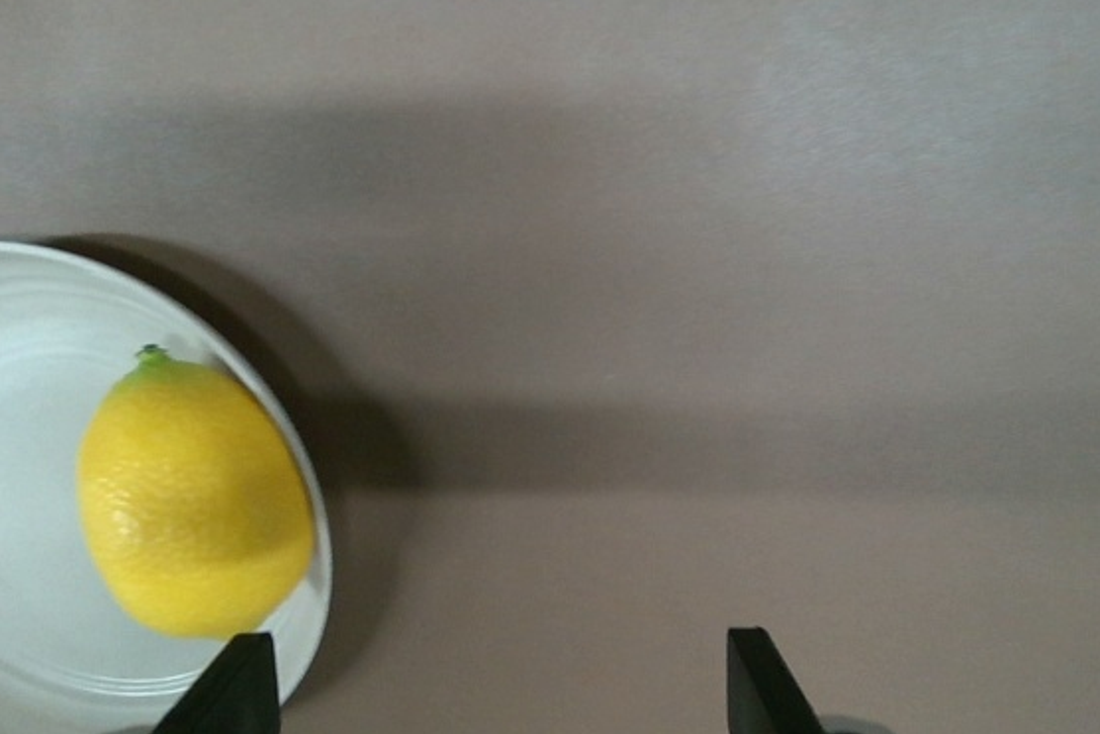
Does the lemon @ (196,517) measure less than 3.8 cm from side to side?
no
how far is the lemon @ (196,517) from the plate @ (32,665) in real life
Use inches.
5.9 in
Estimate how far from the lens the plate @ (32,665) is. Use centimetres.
30.4 cm
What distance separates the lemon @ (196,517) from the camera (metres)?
0.227 m
